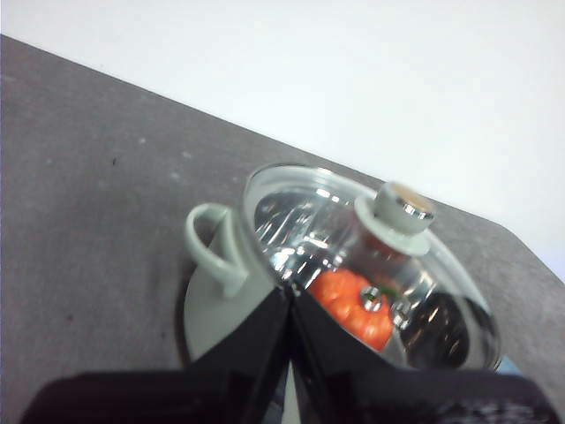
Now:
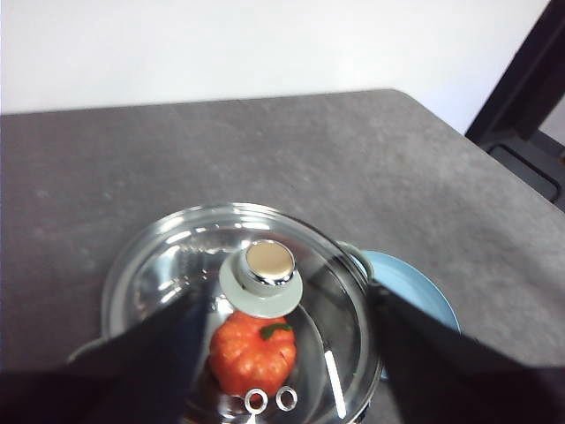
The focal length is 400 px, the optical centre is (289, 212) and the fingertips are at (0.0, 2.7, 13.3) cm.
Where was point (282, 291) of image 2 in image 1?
[411, 234]
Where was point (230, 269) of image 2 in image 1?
[363, 203]
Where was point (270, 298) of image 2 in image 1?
[397, 235]
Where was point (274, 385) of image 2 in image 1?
[365, 341]
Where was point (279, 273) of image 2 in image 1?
[418, 206]
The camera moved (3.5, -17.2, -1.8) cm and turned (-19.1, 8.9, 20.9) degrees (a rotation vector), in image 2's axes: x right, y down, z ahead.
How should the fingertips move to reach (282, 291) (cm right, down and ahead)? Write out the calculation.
In image 1: (411, 234)
Lens distortion: small
With the camera's turn undone = (411, 234) rotated by (19.1, -8.9, -20.9) degrees = (326, 66)
Shift in y = 66 - 291 = -225 px
Pixels from centre = 66 - 212 = -146 px
Depth = (focal length * move down - pixels from centre * move ahead) / shift = (400 * (-17.2) - (-146) * (-1.8)) / (-225) = (-6880 - 262.8) / (-225) = -7142.8 / (-225) = 31.7 cm
Right of the camera = (x - centre x) * depth / focal length = (282 - 289) * 31.7 / 400 = -0.6 cm
Down from the camera = (y - centre y) * depth / focal length = (291 - 212) * 31.7 / 400 = 6.3 cm
Offset = (right, down, depth) - fingertips = (-0.6, 6.3, 31.7) - (0.0, 2.7, 13.3) = (-0.6, 3.6, 18.4) cm
Is that point where the fingertips would close? no
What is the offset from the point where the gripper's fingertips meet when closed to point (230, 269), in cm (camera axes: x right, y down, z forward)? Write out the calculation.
In image 1: (363, 203)
Lens distortion: small
With the camera's turn undone = (363, 203) rotated by (19.1, -8.9, -20.9) degrees = (270, 51)
Shift in y = 51 - 269 = -218 px
Pixels from centre = 51 - 212 = -161 px
Depth = (focal length * move down - pixels from centre * move ahead) / shift = (400 * (-17.2) - (-161) * (-1.8)) / (-218) = (-6880 - 289.8) / (-218) = -7169.8 / (-218) = 32.9 cm
Right of the camera = (x - centre x) * depth / focal length = (230 - 289) * 32.9 / 400 = -4.9 cm
Down from the camera = (y - centre y) * depth / focal length = (269 - 212) * 32.9 / 400 = 4.7 cm
Offset = (right, down, depth) - fingertips = (-4.9, 4.7, 32.9) - (0.0, 2.7, 13.3) = (-4.9, 2.0, 19.6) cm
Is that point where the fingertips would close? no
